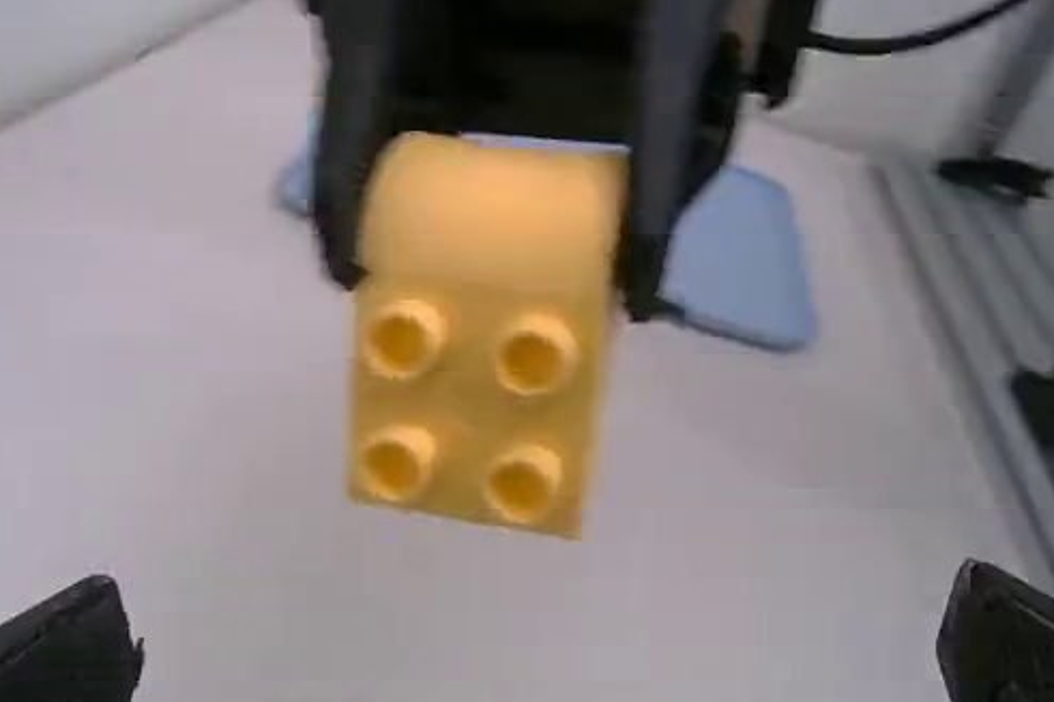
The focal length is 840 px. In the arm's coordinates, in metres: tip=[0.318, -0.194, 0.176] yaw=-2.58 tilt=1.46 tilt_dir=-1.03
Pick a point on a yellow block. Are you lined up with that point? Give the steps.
Yellow block: at (481, 239)
Spot straight below the gripper: below the picture
Offset right in the picture ≈ -0.012 m
Offset up in the picture ≈ 0.026 m
Picture right, in the arm's axes = (cos(yaw), sin(yaw)) = (cos(-2.58), sin(-2.58)) = (-0.846, -0.533)
Picture up, in the arm's axes = (-sin(yaw), cos(yaw)) = (0.533, -0.846)
Move = offset right × picture right + offset up × picture up = -0.012 × (-0.846, -0.533) + 0.026 × (0.533, -0.846) = (0.024, -0.016) m
Goal = tip + move = (0.318, -0.194) + (0.024, -0.016) = (0.342, -0.210) m
Length of the move = √(0.024² + (-0.016)²) = 0.029 m
Lined up (within 0.02 m)? 0.029 ≥ 0.02, so no
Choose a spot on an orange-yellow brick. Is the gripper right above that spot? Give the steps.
Orange-yellow brick: at (481, 423)
Spot straight below the gripper: below the picture
Offset right in the picture ≈ -0.008 m
Offset up in the picture ≈ 0.016 m
Picture right, in the arm's axes = (cos(yaw), sin(yaw)) = (cos(-2.58), sin(-2.58)) = (-0.846, -0.533)
Picture up, in the arm's axes = (-sin(yaw), cos(yaw)) = (0.533, -0.846)
Move = offset right × picture right + offset up × picture up = -0.008 × (-0.846, -0.533) + 0.016 × (0.533, -0.846) = (0.015, -0.009) m
Goal = tip + move = (0.318, -0.194) + (0.015, -0.009) = (0.333, -0.203) m
Length of the move = √(0.015² + (-0.009)²) = 0.017 m
Lined up (within 0.02 m)? 0.017 < 0.02, so yes
